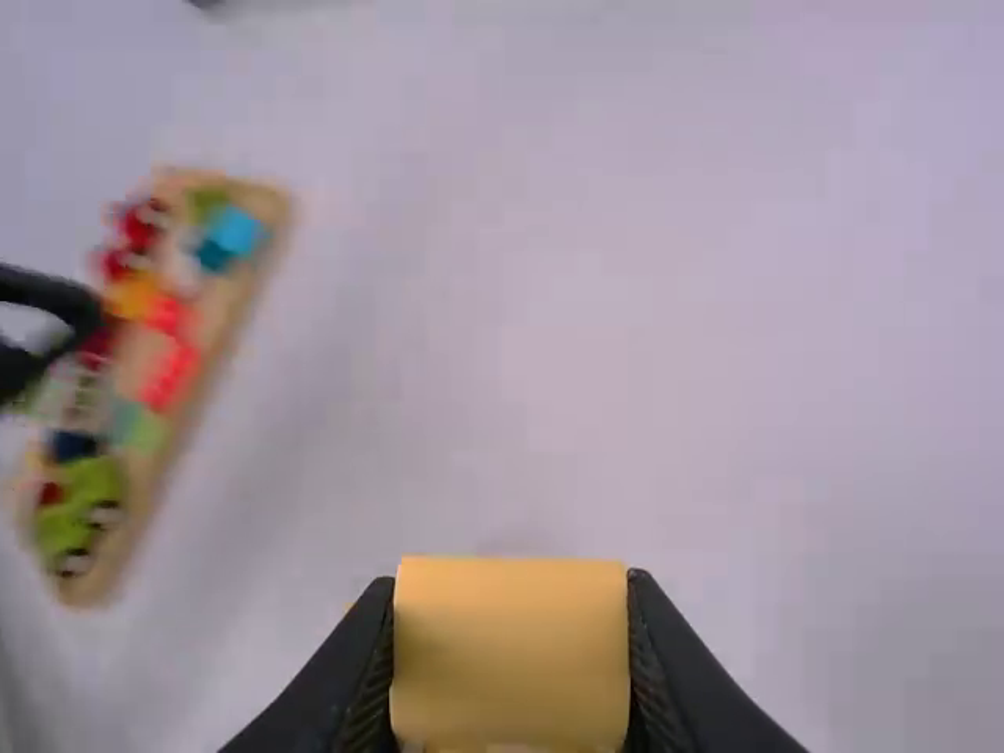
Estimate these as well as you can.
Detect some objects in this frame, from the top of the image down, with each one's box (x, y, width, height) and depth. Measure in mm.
wooden puzzle board: [9, 168, 283, 439]; 512 mm
blue block: [206, 206, 61, 53]; 490 mm
blue block: [196, 240, 39, 33]; 515 mm
red block: [146, 295, 41, 41]; 529 mm
red block: [141, 340, 58, 73]; 506 mm
blue block: [111, 398, 30, 48]; 516 mm
blue block: [47, 430, 57, 34]; 529 mm
green toy car: [35, 455, 89, 124]; 498 mm

